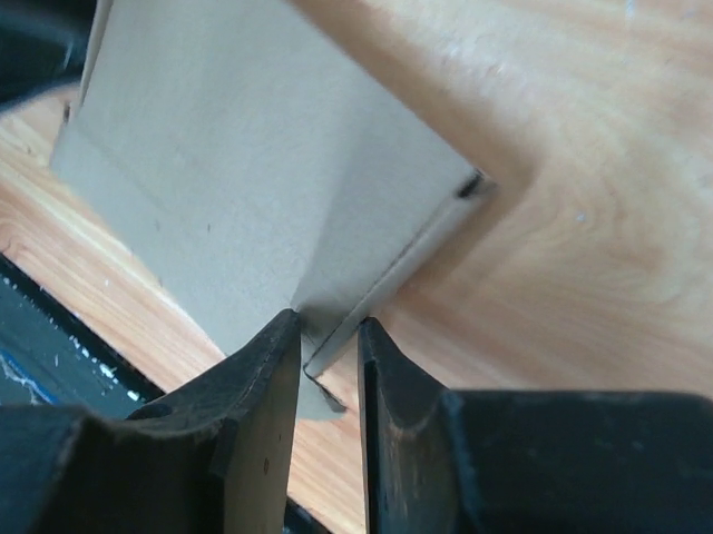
> What's the distance from my viewpoint to the box @ (x=247, y=178)? No need to be exact. Answer in a sentence.
The camera is 15 cm from the box @ (x=247, y=178).
> what is distance between the box @ (x=247, y=178) and the spot at pixel (x=293, y=131)
No need to be exact. Tell me briefly.
Looks like 2 cm.
> distance camera the spot at pixel (x=658, y=416)
No need to be exact. Tell me briefly.
3 cm or so.
